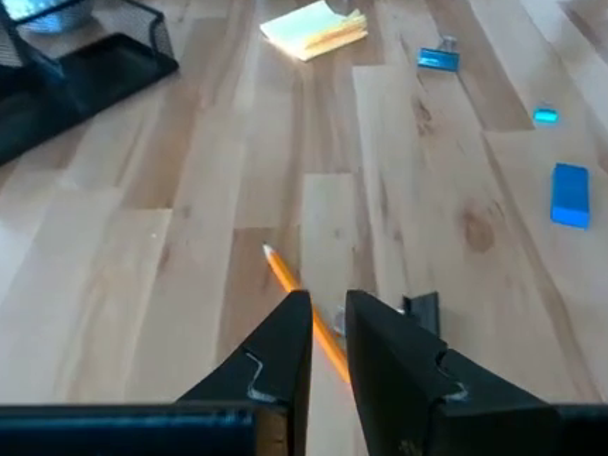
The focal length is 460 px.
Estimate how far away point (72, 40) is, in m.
0.489
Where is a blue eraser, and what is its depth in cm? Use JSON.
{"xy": [570, 211], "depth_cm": 28.3}
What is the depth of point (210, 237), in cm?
29.7
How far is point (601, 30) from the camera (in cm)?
43.8
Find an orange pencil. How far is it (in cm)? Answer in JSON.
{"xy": [333, 350], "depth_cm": 23.8}
